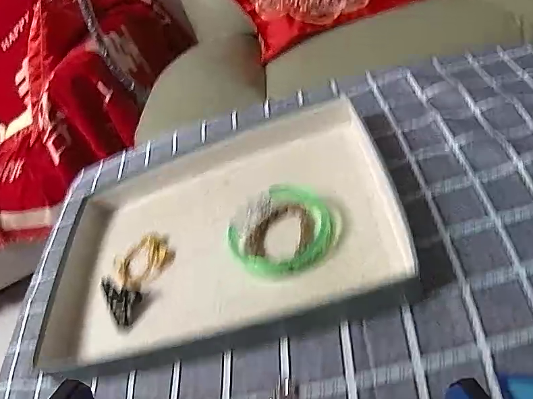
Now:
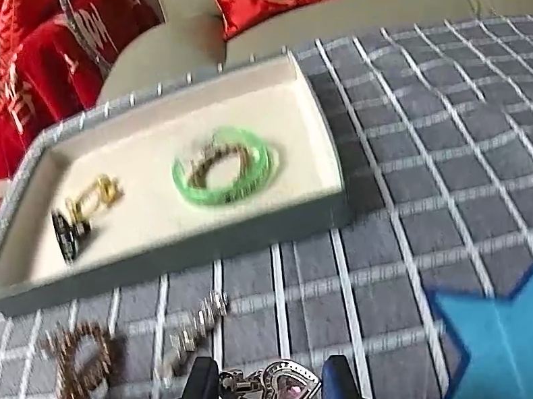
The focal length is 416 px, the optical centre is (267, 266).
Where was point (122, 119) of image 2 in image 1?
[166, 168]
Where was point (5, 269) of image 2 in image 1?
[54, 334]
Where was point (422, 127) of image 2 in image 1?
[488, 182]
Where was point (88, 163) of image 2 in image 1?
[134, 215]
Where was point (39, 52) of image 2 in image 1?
[71, 81]
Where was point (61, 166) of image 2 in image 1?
[104, 215]
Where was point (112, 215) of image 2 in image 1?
[164, 279]
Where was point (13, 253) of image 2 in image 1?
[62, 315]
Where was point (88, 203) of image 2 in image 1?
[137, 265]
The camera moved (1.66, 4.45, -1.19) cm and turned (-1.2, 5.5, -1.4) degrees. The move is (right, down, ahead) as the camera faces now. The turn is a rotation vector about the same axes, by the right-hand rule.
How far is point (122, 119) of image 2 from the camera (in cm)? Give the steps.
Same point in image 1: (166, 168)
Lens distortion: too large to triangulate
Estimated depth ≈ 39.6 cm
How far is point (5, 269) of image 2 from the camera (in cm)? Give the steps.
Same point in image 1: (54, 334)
Lens distortion: too large to triangulate
Estimated depth ≈ 31.1 cm
